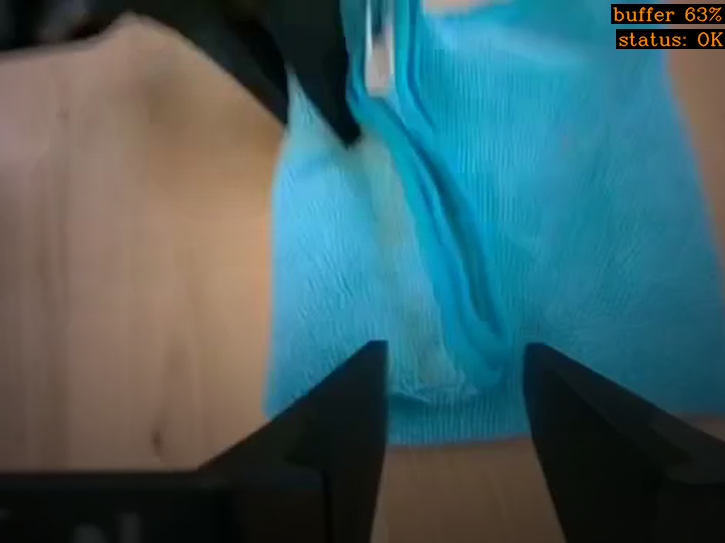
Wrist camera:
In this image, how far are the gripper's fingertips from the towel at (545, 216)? 6.1 centimetres
